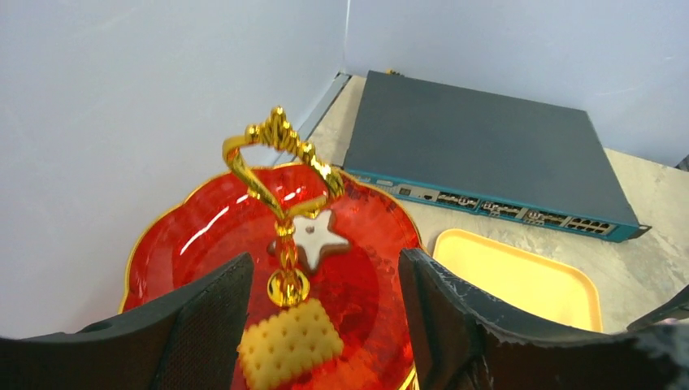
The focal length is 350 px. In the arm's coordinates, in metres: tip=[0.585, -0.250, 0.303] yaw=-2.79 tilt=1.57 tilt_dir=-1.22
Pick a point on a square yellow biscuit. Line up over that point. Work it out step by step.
Square yellow biscuit: at (292, 341)
Going straight down, the gripper lands at: (327, 308)
Error right in the picture: about -0.016 m
Error up in the picture: about -0.018 m
Picture right, in the arm's axes = (cos(yaw), sin(yaw)) = (cos(-2.79), sin(-2.79)) = (-0.939, -0.344)
Picture up, in the arm's axes = (-sin(yaw), cos(yaw)) = (0.344, -0.939)
Move = error right * picture right + error up * picture up = -0.016 * (-0.939, -0.344) + (-0.018) * (0.344, -0.939) = (0.009, 0.022) m
Goal = tip + move = (0.585, -0.250) + (0.009, 0.022) = (0.594, -0.228) m
Length of the move = sqrt(0.009^2 + 0.022^2) = 0.024 m
Lined up already (within 0.02 m)? 0.024 >= 0.02, so no
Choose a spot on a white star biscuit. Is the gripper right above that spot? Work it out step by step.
White star biscuit: at (319, 243)
Going straight down, the gripper lands at: (327, 308)
Error right in the picture: about -0.006 m
Error up in the picture: about 0.039 m
Picture right, in the arm's axes = (cos(yaw), sin(yaw)) = (cos(-2.79), sin(-2.79)) = (-0.939, -0.344)
Picture up, in the arm's axes = (-sin(yaw), cos(yaw)) = (0.344, -0.939)
Move = error right * picture right + error up * picture up = -0.006 * (-0.939, -0.344) + 0.039 * (0.344, -0.939) = (0.019, -0.035) m
Goal = tip + move = (0.585, -0.250) + (0.019, -0.035) = (0.604, -0.285) m
Length of the move = sqrt(0.019^2 + (-0.035)^2) = 0.040 m
Lined up (within 0.02 m)? 0.040 >= 0.02, so no
